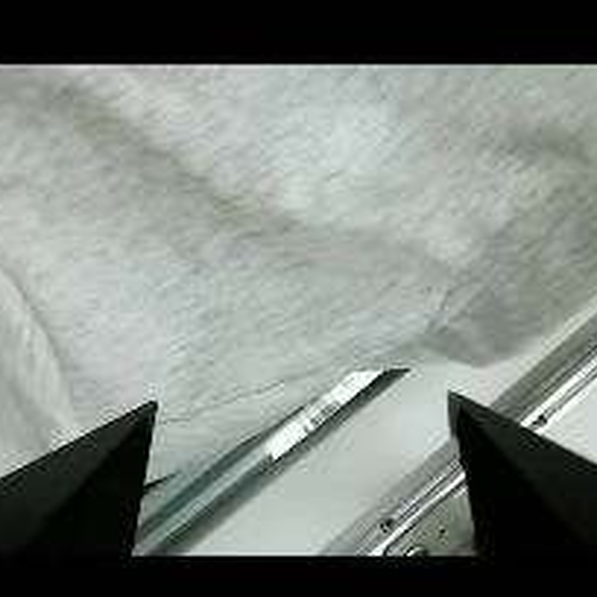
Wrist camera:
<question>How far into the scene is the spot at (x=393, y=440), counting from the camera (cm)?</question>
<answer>45.4 cm.</answer>
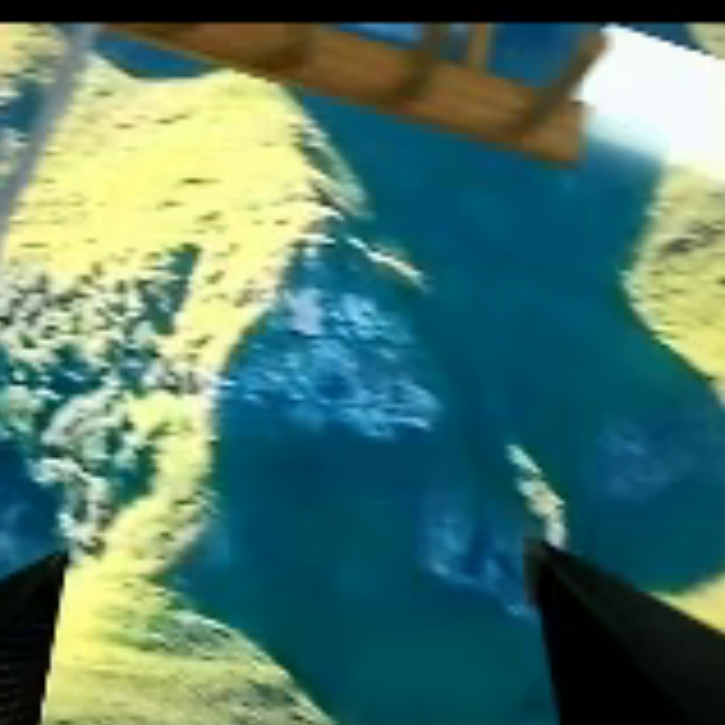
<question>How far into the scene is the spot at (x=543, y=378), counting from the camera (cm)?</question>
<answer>26.7 cm.</answer>
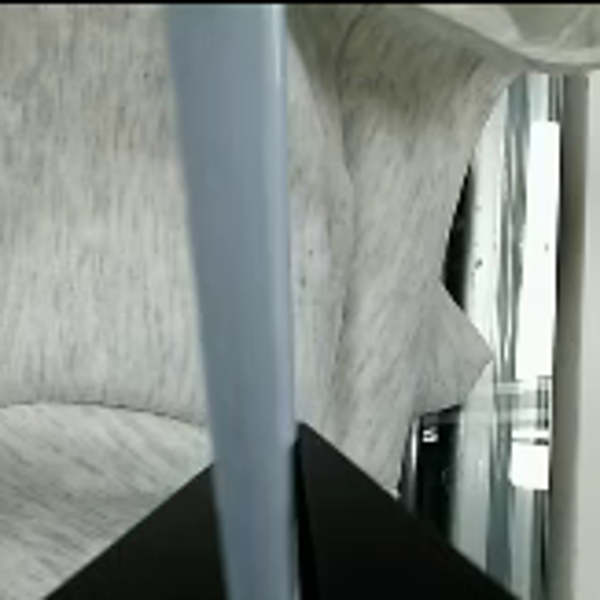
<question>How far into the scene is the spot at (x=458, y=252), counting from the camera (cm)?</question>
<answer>32.9 cm.</answer>
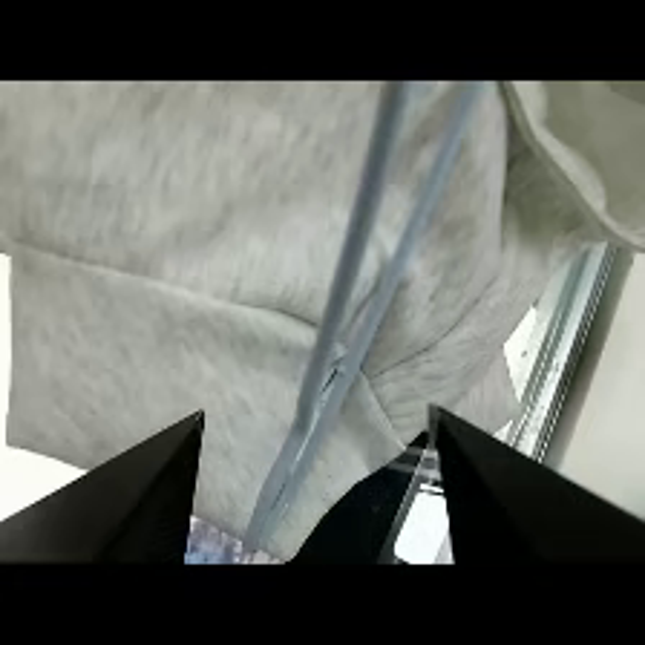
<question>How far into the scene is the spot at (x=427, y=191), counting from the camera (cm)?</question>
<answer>23.6 cm.</answer>
